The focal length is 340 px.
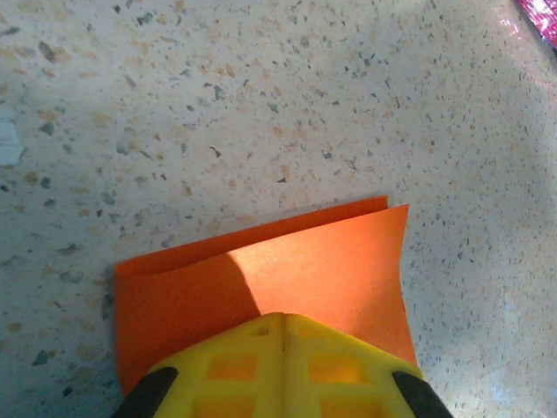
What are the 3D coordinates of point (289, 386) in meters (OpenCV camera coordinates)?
(0.002, 0.031, 0.059)

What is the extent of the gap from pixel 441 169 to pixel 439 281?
0.049m

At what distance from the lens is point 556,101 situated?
246mm

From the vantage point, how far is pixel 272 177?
0.318 ft

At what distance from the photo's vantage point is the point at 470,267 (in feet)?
0.539

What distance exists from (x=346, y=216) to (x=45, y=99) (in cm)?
8.6

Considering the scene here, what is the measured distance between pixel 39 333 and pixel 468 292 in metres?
0.170

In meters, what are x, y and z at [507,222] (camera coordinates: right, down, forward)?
(0.129, 0.007, 0.192)

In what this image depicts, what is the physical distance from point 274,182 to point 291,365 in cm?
5.0

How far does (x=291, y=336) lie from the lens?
0.076 metres

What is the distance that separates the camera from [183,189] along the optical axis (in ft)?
0.268

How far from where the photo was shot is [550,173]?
0.774 ft

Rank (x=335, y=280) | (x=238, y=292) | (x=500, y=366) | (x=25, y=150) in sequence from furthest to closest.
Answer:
(x=500, y=366) → (x=335, y=280) → (x=238, y=292) → (x=25, y=150)

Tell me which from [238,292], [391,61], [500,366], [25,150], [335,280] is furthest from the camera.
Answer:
[500,366]

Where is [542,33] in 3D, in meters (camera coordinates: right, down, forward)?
(0.170, -0.113, 0.218)

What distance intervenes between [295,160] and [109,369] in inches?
2.75

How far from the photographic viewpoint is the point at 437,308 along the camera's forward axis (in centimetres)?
14.7

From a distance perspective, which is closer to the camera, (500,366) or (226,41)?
(226,41)

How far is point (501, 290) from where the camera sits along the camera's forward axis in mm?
184

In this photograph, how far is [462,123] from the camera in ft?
0.534

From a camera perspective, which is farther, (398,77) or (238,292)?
(398,77)

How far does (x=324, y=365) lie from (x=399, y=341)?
71mm

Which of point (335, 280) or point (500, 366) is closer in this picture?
point (335, 280)
